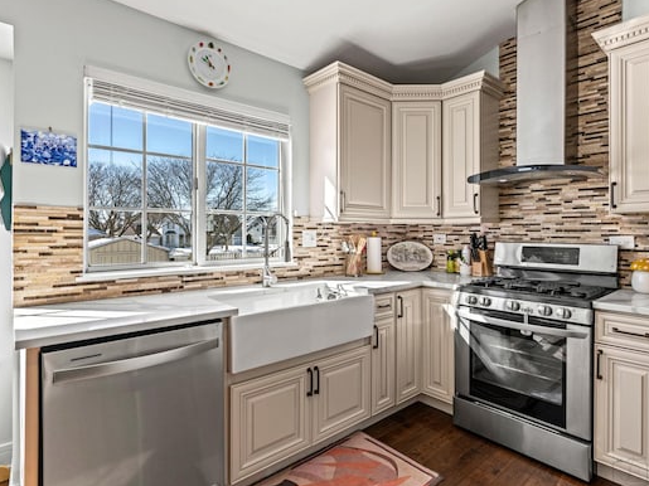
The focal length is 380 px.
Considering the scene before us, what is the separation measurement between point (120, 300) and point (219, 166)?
40.2 inches

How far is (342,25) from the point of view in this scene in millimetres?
2531

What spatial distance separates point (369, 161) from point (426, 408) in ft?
6.12

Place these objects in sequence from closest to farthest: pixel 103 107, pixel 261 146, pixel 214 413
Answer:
pixel 214 413 → pixel 103 107 → pixel 261 146

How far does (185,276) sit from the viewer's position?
2.34 metres

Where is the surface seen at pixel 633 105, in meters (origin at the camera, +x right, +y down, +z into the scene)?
(1.74, -0.78, 2.02)

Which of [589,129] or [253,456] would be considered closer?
[253,456]

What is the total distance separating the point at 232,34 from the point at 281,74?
1.44 ft

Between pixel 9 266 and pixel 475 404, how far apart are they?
280 cm

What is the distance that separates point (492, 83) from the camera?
2.84 meters

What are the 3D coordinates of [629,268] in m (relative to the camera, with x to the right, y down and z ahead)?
(1.93, 0.16, 2.29)

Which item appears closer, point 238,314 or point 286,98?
point 238,314

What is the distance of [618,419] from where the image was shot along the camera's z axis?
5.98 ft

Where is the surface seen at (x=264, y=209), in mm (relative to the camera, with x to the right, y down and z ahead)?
(-431, -245, 2793)

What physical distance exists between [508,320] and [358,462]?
116 cm

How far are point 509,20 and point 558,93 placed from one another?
0.79m

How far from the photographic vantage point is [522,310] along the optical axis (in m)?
2.08

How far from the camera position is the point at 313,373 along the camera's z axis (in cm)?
211

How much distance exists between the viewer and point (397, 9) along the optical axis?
245 cm

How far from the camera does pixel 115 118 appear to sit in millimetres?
2166

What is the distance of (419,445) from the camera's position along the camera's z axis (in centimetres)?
228

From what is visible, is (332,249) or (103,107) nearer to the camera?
(103,107)

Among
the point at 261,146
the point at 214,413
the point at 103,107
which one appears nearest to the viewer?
the point at 214,413
